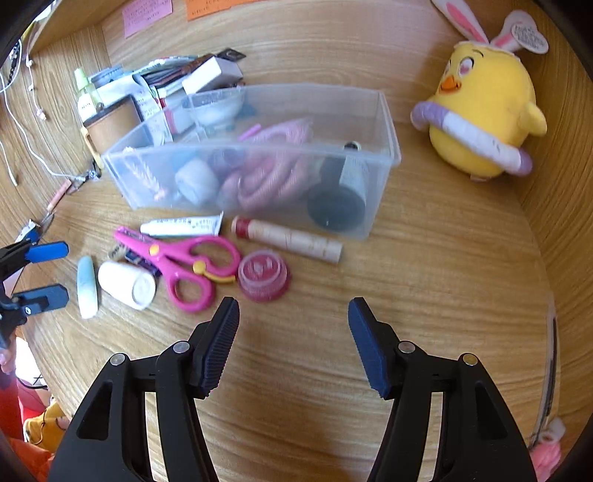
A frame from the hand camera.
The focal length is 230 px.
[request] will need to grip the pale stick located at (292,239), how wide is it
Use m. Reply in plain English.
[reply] For the pale stick located at (292,239), the width is 0.015 m.
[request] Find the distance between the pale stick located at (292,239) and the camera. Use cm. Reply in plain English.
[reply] The pale stick located at (292,239) has a depth from the camera of 15.6 cm.
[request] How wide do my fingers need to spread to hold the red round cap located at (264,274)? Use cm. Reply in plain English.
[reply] Width-wise, the red round cap located at (264,274) comes in at 3.2 cm.
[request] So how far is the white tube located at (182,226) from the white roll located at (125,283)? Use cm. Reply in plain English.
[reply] A straight line from the white tube located at (182,226) to the white roll located at (125,283) would be 6.9 cm long.
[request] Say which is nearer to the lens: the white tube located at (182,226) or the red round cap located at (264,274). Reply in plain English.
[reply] Between the red round cap located at (264,274) and the white tube located at (182,226), the nearer to the camera turns out to be the red round cap.
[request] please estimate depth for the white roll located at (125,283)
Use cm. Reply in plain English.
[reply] The white roll located at (125,283) sits 12.4 cm from the camera.
